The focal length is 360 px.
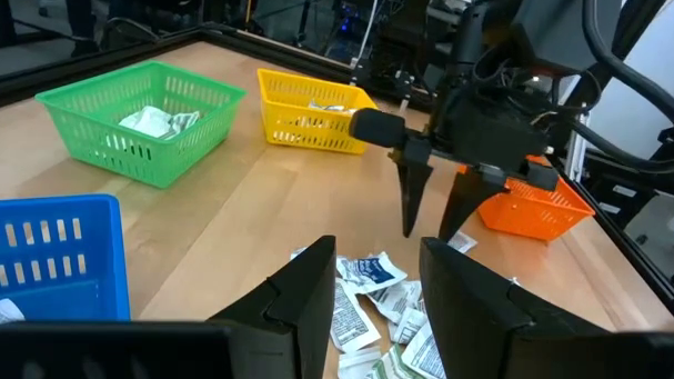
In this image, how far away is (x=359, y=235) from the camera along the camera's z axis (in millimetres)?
336

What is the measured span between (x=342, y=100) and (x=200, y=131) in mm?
239

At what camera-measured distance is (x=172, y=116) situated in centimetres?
41.6

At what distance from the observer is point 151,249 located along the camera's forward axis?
0.842ft

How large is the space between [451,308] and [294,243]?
0.232 metres

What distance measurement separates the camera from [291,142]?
1.432ft

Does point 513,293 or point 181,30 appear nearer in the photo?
point 513,293

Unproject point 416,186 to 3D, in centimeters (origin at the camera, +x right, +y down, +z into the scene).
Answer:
(7.0, -0.3, 31.3)

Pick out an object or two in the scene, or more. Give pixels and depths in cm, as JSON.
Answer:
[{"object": "blue bin", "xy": [49, 255], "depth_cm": 20.6}]

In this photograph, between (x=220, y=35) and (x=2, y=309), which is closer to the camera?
(x=2, y=309)

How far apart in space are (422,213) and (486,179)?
104mm

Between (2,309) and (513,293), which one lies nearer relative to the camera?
(513,293)

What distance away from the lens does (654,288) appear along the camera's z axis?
40.2 centimetres

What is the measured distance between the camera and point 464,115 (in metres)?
0.266

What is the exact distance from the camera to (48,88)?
0.393 meters

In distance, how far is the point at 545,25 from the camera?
0.708 ft

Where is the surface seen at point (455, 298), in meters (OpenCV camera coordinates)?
(0.026, 0.023, 0.077)

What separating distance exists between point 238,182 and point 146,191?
8.1 cm
